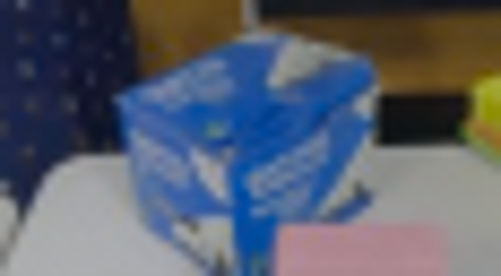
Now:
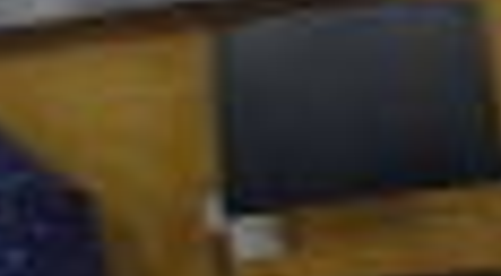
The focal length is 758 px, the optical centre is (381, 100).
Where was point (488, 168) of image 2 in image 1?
out of view
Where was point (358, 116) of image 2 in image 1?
out of view
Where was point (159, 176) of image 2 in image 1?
out of view
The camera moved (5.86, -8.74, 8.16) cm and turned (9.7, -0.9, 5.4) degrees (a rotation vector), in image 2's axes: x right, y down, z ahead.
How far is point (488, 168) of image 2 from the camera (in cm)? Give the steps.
In image 1: out of view, so can't triangulate
Estimated depth ≈ 114.8 cm
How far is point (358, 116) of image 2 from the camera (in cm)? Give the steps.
In image 1: out of view, so can't triangulate
Estimated depth ≈ 112.9 cm
